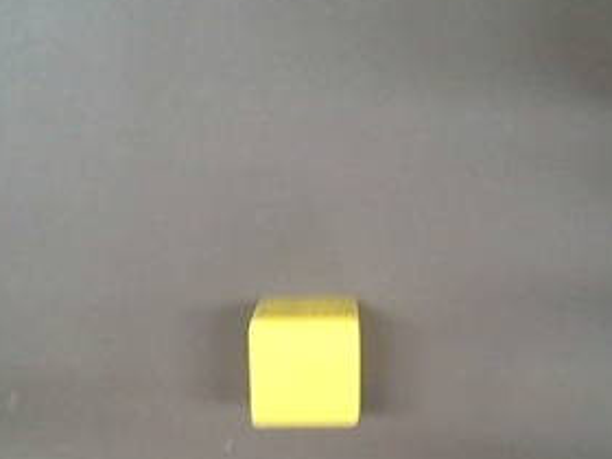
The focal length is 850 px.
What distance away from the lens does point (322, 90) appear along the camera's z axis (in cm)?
41.6

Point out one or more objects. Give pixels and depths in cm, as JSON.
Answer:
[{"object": "block", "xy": [307, 361], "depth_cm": 37.7}]

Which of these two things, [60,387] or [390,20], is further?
[60,387]

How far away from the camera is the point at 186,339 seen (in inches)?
17.04

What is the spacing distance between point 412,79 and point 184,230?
13.3 centimetres

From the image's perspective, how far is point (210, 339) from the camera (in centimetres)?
43.3

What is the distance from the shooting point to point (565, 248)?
421 mm

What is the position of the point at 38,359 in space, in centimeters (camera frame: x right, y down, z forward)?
(-14.0, 6.8, 43.7)

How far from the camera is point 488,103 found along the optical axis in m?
0.415

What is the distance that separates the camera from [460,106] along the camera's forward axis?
415mm

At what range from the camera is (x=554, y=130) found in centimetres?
41.5

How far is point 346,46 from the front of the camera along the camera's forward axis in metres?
0.414

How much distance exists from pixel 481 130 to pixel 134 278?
0.187 meters

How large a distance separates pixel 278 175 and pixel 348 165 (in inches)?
1.37

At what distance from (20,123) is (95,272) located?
8.1 centimetres

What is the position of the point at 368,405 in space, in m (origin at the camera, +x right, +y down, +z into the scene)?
(0.032, 0.092, 0.434)
